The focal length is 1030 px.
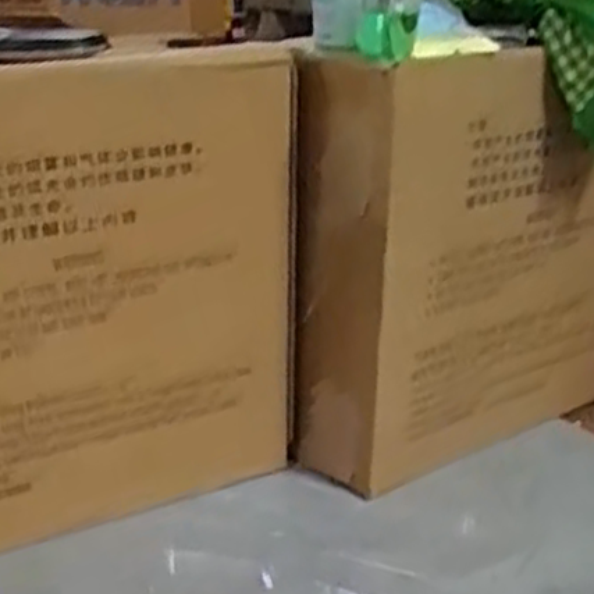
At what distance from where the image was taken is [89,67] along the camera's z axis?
547 mm

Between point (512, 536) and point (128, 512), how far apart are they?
0.237 metres

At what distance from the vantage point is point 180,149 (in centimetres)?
58.1

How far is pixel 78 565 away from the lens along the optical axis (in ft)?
1.898

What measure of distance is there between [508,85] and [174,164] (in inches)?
8.29

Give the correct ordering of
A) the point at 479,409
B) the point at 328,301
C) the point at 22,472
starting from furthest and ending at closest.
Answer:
the point at 479,409
the point at 328,301
the point at 22,472

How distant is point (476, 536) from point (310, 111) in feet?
0.897

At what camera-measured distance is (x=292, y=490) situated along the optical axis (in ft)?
2.189

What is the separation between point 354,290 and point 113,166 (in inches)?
6.54

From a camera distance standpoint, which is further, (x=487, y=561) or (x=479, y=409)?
(x=479, y=409)

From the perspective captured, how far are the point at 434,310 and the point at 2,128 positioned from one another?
0.288m

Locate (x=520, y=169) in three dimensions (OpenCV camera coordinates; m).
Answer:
(0.142, -0.081, 0.666)

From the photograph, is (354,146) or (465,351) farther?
(465,351)

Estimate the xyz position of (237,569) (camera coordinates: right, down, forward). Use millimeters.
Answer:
(-34, 153, 574)

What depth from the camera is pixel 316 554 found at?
58.6 cm

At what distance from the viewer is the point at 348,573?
57.5 cm

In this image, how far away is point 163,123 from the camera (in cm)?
57.0

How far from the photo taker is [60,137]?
1.772ft

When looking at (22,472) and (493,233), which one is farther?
(493,233)

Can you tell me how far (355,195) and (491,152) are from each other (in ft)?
0.309

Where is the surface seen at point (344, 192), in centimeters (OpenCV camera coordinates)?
(2.8, -6.2, 61.8)

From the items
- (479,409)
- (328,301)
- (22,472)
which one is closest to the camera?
(22,472)

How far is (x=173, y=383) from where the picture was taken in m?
0.630
